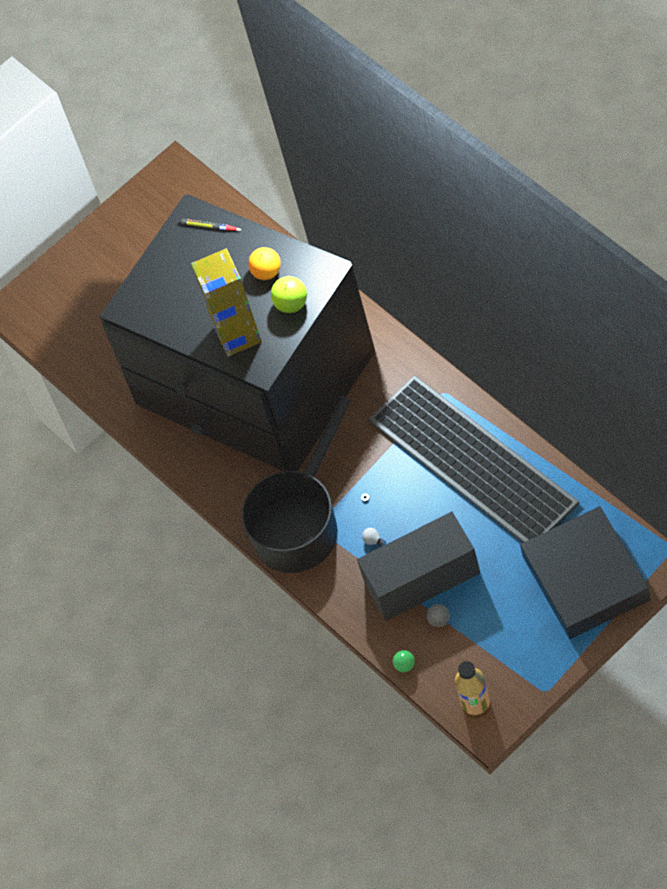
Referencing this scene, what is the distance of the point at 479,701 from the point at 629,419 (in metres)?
0.881

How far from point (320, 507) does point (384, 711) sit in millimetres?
923

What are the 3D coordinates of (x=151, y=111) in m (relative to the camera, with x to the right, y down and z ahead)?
(-0.452, -0.828, 7.251)

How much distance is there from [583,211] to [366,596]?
5.777ft

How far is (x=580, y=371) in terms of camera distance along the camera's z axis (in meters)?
5.890

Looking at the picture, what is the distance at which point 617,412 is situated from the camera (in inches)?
232.16

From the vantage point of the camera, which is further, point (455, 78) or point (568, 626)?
point (455, 78)

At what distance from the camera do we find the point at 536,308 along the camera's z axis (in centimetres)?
583.4

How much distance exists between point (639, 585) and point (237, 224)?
102.4 cm

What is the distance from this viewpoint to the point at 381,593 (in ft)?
17.499

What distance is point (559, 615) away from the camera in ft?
17.441

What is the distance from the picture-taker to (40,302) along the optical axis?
19.335 ft

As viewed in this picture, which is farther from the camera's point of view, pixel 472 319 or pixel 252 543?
pixel 472 319

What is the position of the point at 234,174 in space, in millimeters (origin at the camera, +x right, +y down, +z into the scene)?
(-243, -658, 7115)

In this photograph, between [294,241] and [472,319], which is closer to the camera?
[294,241]

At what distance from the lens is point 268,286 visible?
544.9 centimetres

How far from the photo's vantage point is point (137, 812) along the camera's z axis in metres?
6.314
